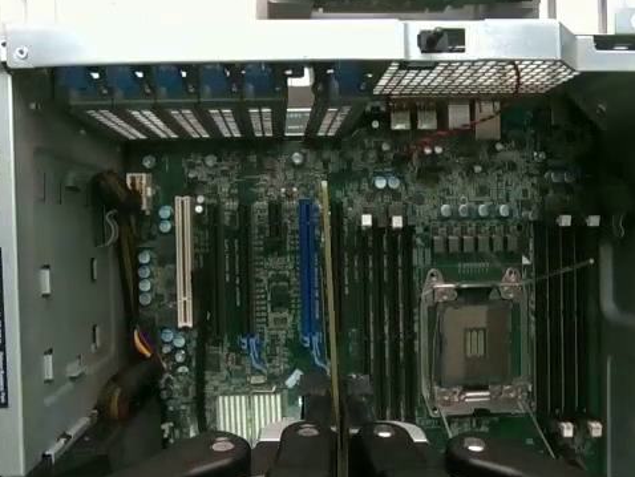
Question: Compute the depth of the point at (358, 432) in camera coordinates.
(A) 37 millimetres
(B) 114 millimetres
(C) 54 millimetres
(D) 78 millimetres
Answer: (B)

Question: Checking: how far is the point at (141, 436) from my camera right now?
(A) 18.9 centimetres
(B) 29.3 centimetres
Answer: (B)

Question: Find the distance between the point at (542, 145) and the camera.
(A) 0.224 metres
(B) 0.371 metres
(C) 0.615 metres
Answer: (B)

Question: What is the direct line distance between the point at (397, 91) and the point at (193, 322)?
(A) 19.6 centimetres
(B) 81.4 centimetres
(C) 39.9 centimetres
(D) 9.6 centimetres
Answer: (A)

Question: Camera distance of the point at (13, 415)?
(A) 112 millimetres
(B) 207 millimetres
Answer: (B)

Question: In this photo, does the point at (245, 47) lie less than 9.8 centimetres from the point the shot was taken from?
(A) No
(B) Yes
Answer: (A)

